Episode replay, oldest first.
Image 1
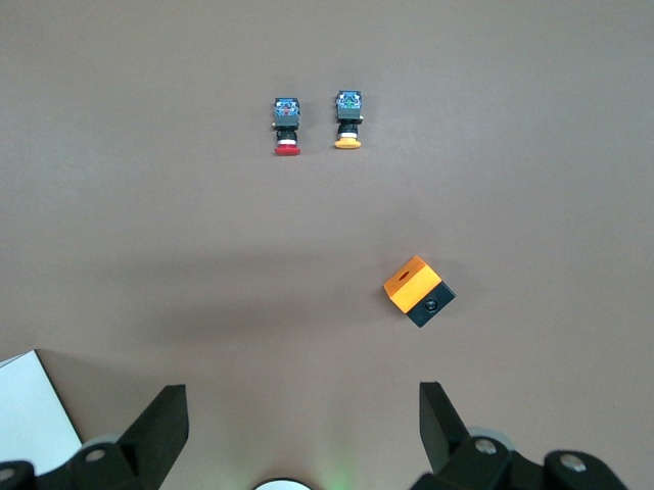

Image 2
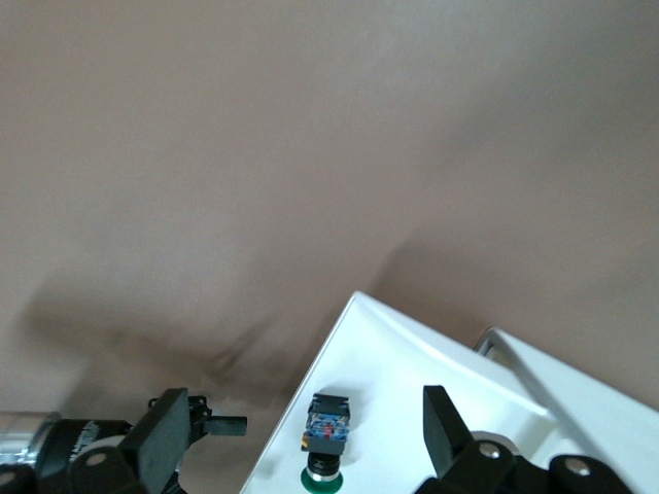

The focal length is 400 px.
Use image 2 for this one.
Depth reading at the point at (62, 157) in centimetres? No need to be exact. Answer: 41
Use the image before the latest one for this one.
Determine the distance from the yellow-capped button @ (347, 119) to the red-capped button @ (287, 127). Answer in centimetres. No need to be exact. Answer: 9
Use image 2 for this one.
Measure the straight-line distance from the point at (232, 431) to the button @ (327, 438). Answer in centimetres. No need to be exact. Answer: 12
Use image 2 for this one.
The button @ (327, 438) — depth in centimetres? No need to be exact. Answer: 33
